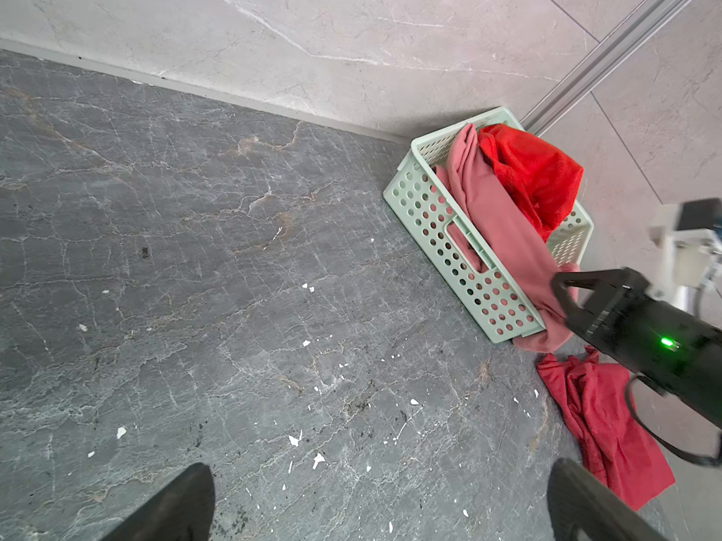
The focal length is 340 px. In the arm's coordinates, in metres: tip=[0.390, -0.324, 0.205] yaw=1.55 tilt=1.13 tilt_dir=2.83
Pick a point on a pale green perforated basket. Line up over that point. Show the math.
Pale green perforated basket: at (415, 192)
Going straight down, the gripper lands at: (232, 518)
Gap right in the picture ~ 0.124 m
Gap up in the picture ~ 0.307 m
Picture right, in the arm's axes = (cos(yaw), sin(yaw)) = (cos(1.55), sin(1.55)) = (0.021, 1.000)
Picture up, in the arm's axes = (-sin(yaw), cos(yaw)) = (-1.000, 0.021)
Move = gap right * picture right + gap up * picture up = 0.124 * (0.021, 1.000) + 0.307 * (-1.000, 0.021) = (-0.304, 0.130) m
Goal = tip + move = (0.390, -0.324) + (-0.304, 0.130) = (0.086, -0.194) m
Distance to move = sqrt((-0.304)**2 + 0.130**2) = 0.331 m
Lined up before moving (within 0.02 m)? 0.331 >= 0.02, so no
